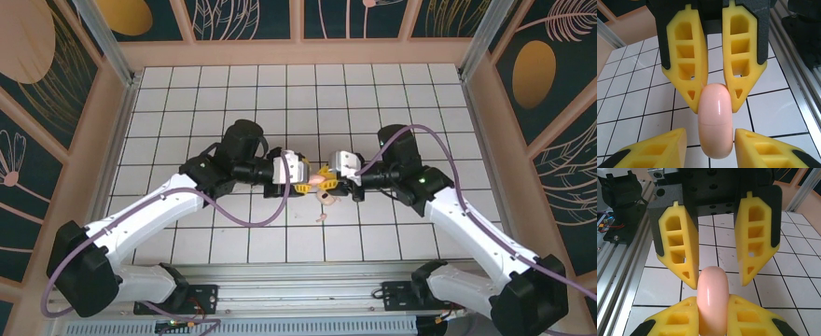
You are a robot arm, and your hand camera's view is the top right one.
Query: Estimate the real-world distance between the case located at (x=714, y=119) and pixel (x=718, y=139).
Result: 1.2 centimetres
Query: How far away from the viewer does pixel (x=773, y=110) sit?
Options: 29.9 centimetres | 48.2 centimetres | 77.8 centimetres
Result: 29.9 centimetres
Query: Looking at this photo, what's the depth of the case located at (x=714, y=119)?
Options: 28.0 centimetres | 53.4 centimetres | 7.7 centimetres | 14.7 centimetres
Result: 7.7 centimetres
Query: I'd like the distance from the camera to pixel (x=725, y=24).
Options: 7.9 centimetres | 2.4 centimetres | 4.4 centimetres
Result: 7.9 centimetres
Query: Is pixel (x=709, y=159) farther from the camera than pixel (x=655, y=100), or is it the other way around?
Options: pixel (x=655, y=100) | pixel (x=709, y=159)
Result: pixel (x=655, y=100)
